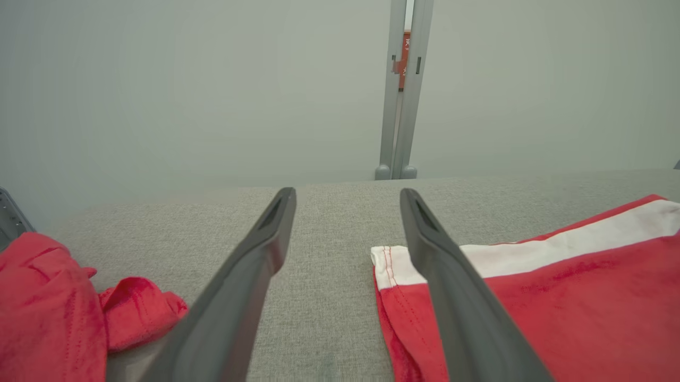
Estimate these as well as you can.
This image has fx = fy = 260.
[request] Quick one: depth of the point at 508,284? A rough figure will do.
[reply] 19cm
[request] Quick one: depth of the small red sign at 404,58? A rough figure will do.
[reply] 55cm
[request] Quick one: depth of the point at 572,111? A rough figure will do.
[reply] 63cm
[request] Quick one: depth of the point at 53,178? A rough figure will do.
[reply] 61cm
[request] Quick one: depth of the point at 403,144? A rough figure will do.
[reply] 65cm
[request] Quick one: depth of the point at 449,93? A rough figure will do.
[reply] 58cm
